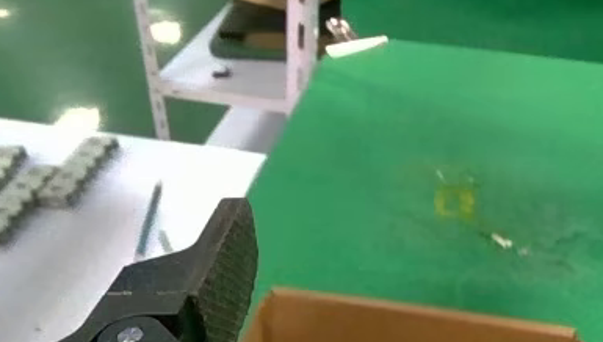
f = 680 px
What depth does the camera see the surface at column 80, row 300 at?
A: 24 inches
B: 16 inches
A
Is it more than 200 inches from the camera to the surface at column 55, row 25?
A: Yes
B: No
B
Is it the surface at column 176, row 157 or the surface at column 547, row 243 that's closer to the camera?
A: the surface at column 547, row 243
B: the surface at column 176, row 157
A
